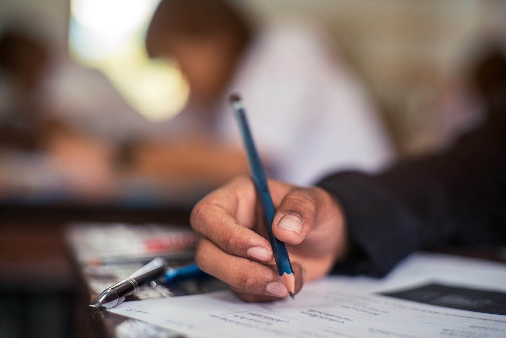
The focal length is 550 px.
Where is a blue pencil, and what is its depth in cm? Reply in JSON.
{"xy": [263, 197], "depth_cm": 40.3}
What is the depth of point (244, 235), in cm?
37.3
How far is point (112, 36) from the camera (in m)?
1.85
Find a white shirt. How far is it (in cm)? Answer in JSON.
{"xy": [304, 108], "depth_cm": 136.6}
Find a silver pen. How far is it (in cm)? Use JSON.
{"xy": [130, 284], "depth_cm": 38.2}
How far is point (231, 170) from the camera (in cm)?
123.5
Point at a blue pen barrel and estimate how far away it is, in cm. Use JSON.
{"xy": [183, 273], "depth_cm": 43.6}
